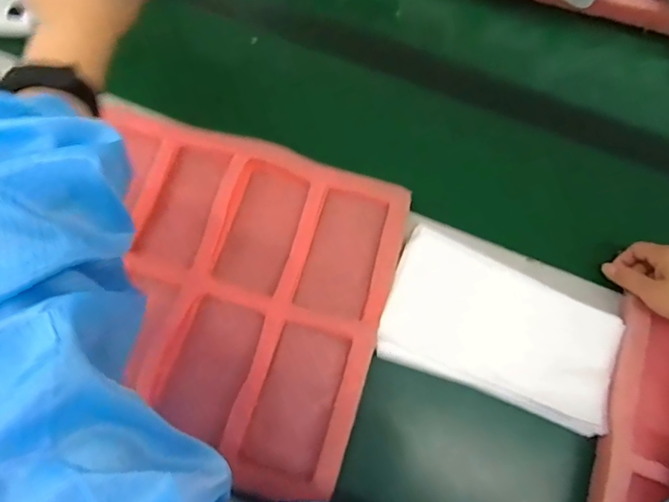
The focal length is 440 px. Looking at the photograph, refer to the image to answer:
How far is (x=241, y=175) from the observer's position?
1.597 ft

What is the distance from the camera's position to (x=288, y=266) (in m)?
0.46

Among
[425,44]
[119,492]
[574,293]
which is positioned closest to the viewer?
[119,492]

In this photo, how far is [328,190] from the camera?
1.578 ft

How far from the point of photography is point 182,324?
43.2cm

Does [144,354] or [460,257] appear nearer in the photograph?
[144,354]

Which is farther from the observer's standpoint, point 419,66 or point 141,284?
point 419,66

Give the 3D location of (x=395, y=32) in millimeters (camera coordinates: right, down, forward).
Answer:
(88, -317, 634)

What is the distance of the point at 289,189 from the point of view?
1.580ft

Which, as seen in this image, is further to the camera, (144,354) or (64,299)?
(144,354)

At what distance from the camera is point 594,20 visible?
2.027ft

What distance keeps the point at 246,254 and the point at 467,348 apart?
0.25 m

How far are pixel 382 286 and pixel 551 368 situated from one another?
0.621ft

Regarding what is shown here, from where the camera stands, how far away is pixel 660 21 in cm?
59.5

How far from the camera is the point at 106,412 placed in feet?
0.66

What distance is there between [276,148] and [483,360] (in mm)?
320

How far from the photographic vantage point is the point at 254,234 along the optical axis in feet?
1.53

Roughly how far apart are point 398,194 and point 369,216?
0.04 meters

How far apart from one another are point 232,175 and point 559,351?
0.40m

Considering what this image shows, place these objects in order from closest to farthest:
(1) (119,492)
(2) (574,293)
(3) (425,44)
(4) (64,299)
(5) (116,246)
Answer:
(1) (119,492), (4) (64,299), (5) (116,246), (2) (574,293), (3) (425,44)

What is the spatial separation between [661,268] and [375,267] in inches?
10.88

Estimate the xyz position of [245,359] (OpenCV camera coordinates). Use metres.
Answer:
(-0.088, 0.107, 0.433)

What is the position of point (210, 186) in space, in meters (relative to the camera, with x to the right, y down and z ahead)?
(-0.139, -0.072, 0.489)
